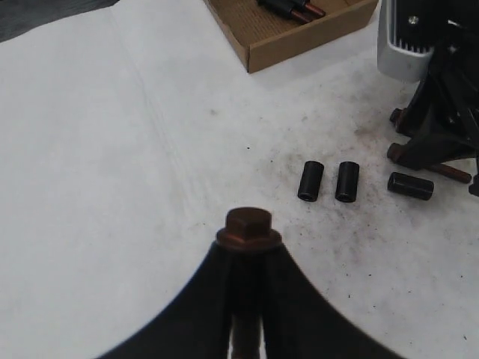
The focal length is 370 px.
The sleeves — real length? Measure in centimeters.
3.6 centimeters
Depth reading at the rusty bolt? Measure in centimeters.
10.5 centimeters
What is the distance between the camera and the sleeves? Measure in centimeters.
32.9 centimeters
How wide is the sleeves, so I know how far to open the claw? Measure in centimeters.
1.6 centimeters
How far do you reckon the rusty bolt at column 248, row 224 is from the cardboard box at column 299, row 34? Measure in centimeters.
31.6 centimeters
